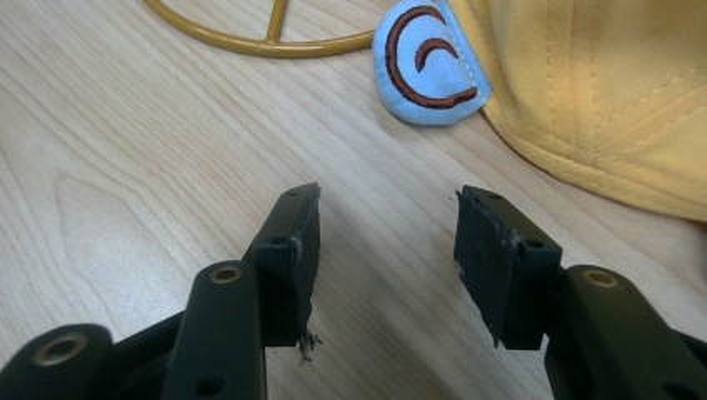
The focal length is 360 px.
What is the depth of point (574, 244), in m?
0.113
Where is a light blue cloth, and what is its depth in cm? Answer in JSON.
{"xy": [432, 95], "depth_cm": 11.9}
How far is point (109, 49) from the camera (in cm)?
14.0
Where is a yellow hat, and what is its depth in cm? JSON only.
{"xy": [596, 62], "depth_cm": 9.9}
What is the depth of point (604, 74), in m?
0.100
